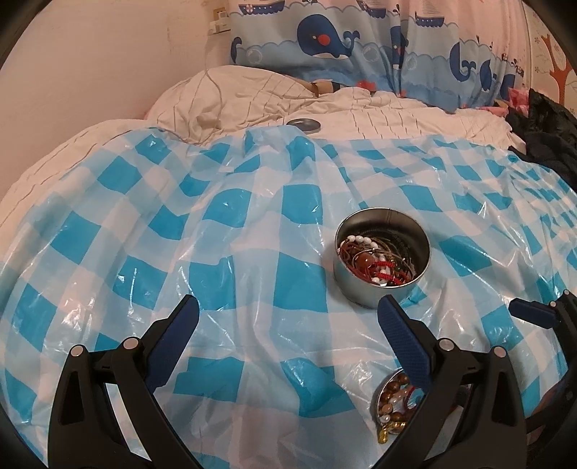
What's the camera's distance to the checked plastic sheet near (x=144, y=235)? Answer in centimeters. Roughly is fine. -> About 25 cm from the camera.
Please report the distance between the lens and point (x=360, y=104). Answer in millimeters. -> 695 mm, roughly.
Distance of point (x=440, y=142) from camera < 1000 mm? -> yes
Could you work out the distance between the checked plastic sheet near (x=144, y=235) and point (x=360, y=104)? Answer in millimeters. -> 806 mm
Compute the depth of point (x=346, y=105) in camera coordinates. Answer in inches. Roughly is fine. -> Maybe 27 in.
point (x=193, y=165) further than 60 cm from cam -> no
